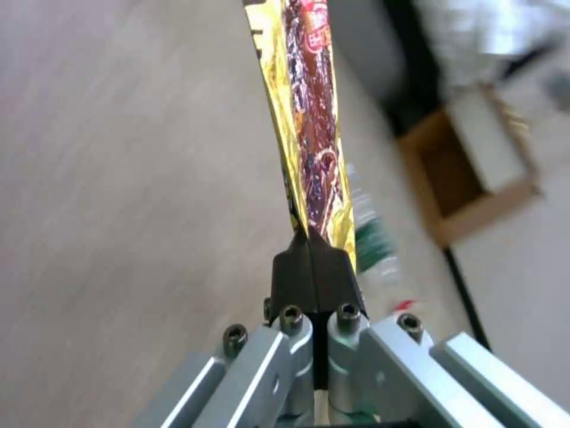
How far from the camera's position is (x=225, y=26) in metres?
0.308

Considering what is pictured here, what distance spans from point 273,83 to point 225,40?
207 millimetres

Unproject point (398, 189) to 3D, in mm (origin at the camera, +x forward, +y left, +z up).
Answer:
(819, -318, 43)

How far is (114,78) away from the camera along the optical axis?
0.647ft

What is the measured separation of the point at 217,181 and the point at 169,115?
5.0 cm

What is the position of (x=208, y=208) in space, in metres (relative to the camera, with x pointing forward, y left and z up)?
(0.212, 0.056, 0.001)

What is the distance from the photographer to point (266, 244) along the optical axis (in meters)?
0.259

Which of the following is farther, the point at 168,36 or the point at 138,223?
the point at 168,36

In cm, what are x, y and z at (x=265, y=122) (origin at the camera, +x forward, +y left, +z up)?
(31.8, 2.2, 7.2)

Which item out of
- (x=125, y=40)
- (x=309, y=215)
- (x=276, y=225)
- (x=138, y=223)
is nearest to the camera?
(x=309, y=215)

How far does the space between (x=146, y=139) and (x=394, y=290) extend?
0.465 metres

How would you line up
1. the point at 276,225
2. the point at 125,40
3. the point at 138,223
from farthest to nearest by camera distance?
1. the point at 276,225
2. the point at 125,40
3. the point at 138,223

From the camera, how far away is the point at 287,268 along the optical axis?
11.2cm

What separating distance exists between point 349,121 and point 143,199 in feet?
1.644

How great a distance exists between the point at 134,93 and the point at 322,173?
5.27 inches

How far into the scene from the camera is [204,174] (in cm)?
22.0

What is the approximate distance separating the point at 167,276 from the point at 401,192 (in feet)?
2.606

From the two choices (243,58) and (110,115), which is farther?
(243,58)

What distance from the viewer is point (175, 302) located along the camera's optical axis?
171mm

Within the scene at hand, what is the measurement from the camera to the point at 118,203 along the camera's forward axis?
161 mm

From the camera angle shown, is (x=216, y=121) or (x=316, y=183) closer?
(x=316, y=183)

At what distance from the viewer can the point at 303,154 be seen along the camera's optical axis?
13.4 cm

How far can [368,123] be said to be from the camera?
75.5cm
